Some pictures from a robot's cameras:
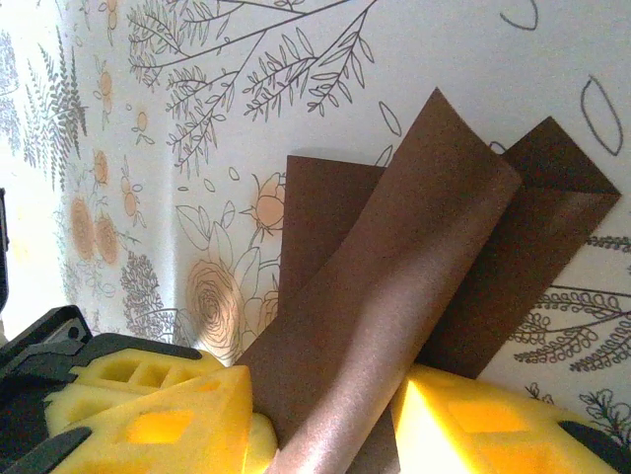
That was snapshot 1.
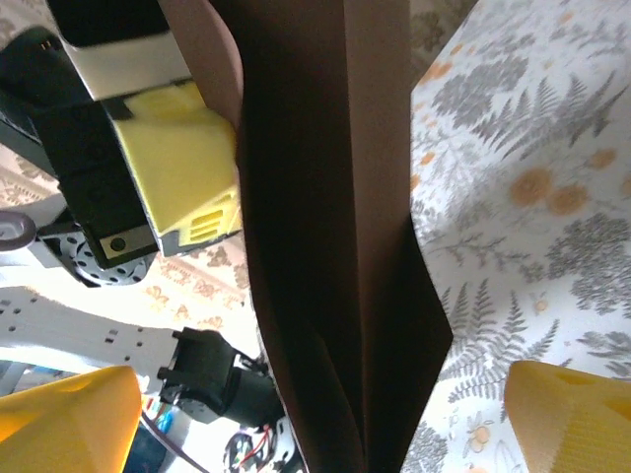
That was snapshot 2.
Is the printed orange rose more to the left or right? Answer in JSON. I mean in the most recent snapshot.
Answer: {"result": "right"}
